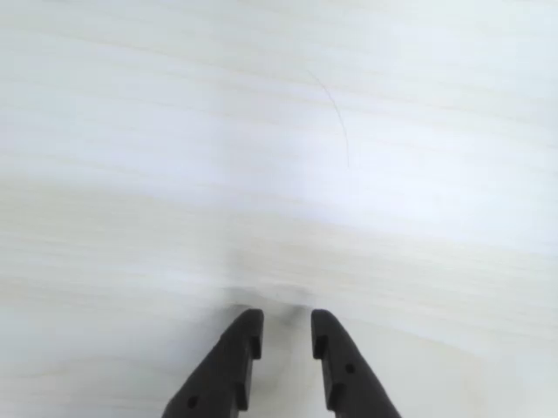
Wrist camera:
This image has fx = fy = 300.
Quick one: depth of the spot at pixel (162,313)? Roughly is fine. 0.13 m
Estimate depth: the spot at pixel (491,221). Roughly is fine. 0.13 m
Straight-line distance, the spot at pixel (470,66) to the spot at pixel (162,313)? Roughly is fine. 0.17 m
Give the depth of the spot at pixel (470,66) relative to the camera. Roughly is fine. 0.13 m
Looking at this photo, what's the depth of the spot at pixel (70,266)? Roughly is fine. 0.12 m
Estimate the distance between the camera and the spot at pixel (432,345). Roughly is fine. 0.13 m
